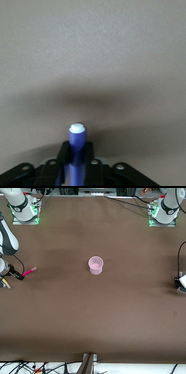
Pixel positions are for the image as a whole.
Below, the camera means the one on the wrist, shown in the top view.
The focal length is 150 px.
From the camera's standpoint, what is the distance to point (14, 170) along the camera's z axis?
10.4 centimetres

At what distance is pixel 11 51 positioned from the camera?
13.0 centimetres

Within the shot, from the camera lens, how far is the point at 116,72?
13.7 cm

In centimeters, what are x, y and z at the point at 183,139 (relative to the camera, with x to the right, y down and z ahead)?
(9.0, 4.6, 15.3)

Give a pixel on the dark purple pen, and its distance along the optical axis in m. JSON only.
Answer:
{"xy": [77, 137], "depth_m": 0.141}

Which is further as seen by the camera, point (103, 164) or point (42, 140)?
point (42, 140)

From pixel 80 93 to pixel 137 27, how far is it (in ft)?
0.251

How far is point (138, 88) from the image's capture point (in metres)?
0.141

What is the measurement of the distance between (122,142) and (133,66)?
2.98 inches

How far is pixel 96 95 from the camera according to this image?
14.1cm

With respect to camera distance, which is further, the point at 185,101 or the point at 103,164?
the point at 185,101

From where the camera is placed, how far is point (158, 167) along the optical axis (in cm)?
15.7

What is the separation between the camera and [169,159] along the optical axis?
15.6 cm

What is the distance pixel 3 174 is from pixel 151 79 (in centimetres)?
14.0

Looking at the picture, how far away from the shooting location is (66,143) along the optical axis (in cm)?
15.1

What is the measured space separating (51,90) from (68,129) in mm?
42

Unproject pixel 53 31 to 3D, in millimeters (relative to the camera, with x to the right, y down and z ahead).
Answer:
(-34, -54, 129)
